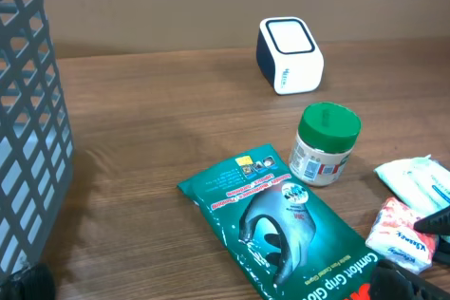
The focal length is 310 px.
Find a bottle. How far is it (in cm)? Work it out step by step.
Position in the image: (329, 124)
Edge pixels: (305, 182), (339, 105)
Apparent span = √((339 − 305)² + (182 − 105)²) = 84 px
Physical span ≈ 10.1 cm
Distance = focal length × physical span / apparent span = 310 × 10.1 / 84 = 37.3 cm
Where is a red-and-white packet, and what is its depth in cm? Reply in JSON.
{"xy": [407, 247], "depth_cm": 30.0}
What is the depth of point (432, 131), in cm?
47.9
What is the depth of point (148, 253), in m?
0.316
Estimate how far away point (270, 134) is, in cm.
46.0
